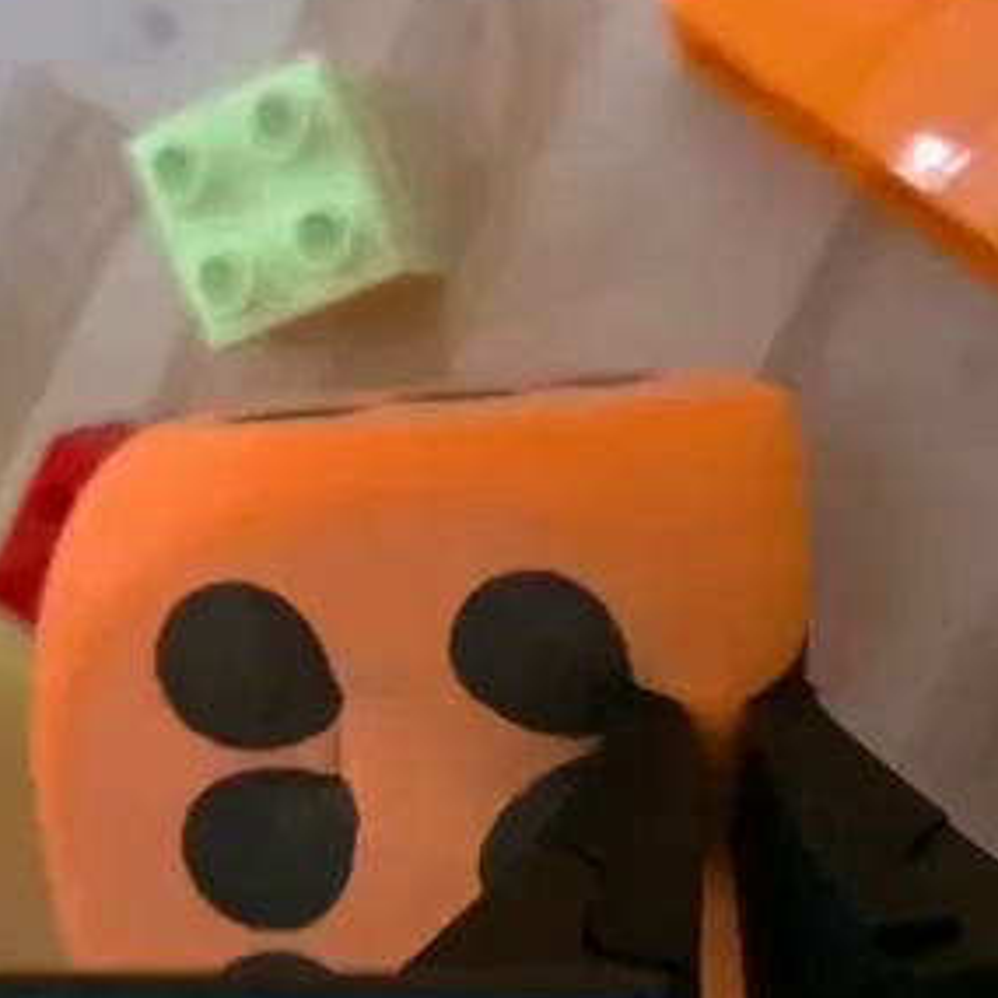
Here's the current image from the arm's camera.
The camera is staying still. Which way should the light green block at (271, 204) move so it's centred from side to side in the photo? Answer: right
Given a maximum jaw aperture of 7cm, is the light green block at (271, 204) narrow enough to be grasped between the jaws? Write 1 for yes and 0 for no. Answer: 1
